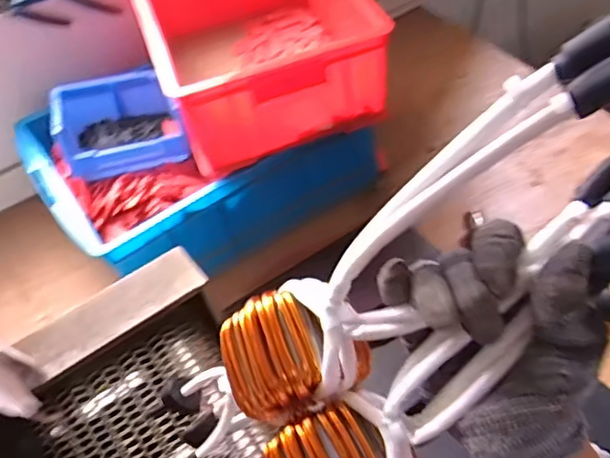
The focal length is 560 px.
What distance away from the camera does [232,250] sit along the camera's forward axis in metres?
0.883

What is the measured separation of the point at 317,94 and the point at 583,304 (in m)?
0.619

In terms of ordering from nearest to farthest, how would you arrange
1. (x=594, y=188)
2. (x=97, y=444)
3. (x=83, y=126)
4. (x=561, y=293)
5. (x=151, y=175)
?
(x=561, y=293)
(x=594, y=188)
(x=97, y=444)
(x=151, y=175)
(x=83, y=126)

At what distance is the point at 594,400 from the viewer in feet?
2.338

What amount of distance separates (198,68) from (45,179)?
1.029 feet

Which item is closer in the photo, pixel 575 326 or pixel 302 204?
pixel 575 326

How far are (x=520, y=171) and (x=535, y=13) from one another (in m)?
0.522

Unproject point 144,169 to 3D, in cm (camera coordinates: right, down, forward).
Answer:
(-24.0, -8.2, 89.7)

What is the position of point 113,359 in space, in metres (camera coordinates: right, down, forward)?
(-0.206, 0.145, 0.609)

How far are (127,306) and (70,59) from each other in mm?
596

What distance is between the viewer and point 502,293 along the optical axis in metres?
0.247

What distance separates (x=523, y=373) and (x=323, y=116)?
0.636 meters

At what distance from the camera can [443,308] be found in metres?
0.244

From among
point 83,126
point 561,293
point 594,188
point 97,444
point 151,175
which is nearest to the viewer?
point 561,293

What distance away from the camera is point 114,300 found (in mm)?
647

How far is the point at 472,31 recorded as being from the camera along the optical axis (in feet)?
5.023

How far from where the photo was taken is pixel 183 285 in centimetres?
64.3

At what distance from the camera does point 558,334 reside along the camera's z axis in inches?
9.45

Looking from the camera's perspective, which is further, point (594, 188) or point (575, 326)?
point (594, 188)

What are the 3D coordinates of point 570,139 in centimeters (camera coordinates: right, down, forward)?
(49.9, -16.2, 104.2)

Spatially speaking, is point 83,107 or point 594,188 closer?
point 594,188

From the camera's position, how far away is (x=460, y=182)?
259 mm

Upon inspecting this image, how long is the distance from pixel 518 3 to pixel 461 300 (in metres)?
1.302
